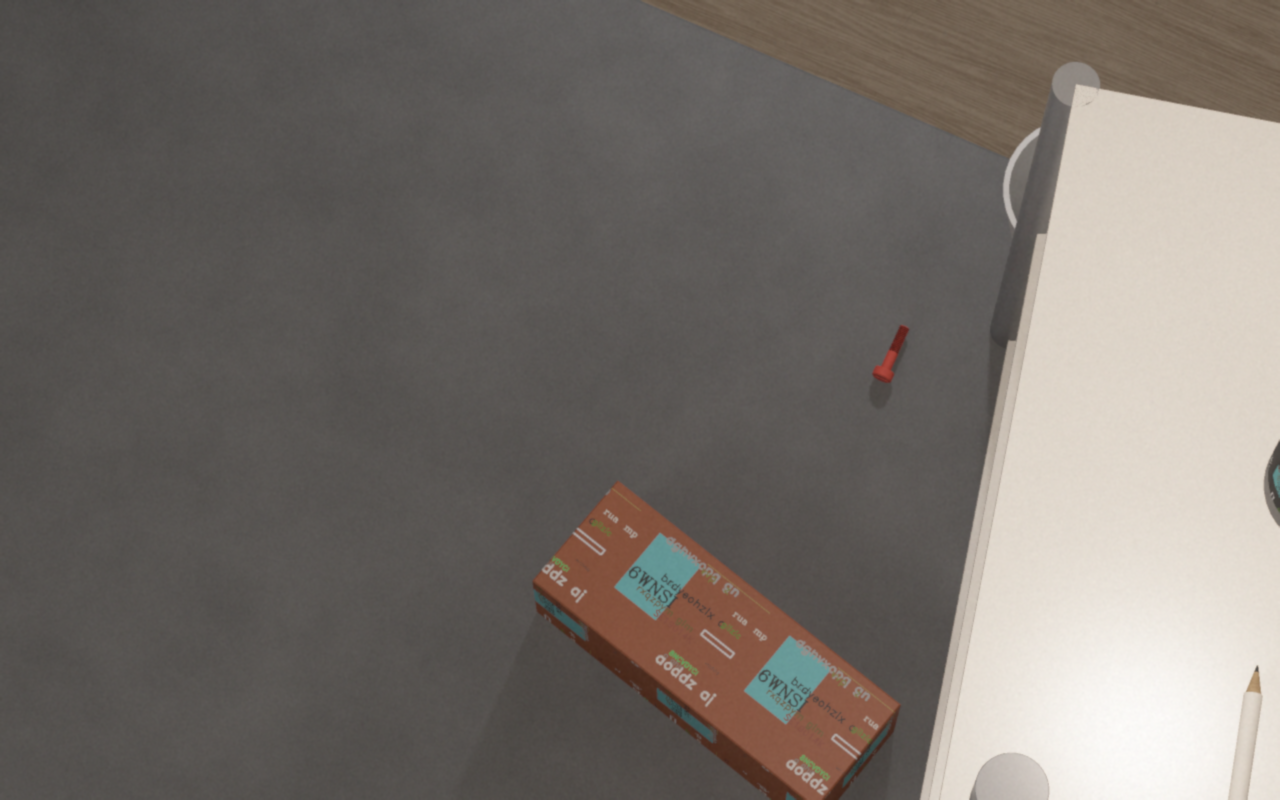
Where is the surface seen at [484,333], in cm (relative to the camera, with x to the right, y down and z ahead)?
(-8.5, -3.6, 223.0)

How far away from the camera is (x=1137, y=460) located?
5.939ft

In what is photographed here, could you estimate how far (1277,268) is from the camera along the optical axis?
1834mm

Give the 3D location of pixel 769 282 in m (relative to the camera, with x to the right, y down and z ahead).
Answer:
(0.071, -0.064, 2.237)

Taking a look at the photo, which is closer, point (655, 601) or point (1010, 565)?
point (1010, 565)

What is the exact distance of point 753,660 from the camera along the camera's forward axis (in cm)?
210.5

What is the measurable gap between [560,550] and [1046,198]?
12.92 inches

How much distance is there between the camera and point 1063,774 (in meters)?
1.772

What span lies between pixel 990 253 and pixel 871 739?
30.3 centimetres

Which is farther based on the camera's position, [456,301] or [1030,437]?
[456,301]

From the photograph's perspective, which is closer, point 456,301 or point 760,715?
point 760,715

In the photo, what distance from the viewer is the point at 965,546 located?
2.195 m

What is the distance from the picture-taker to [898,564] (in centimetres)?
219.2

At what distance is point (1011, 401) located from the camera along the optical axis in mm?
2009

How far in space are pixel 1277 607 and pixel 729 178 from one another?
0.559 metres

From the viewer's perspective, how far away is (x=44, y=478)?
7.249 ft

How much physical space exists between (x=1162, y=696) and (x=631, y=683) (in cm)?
44.8
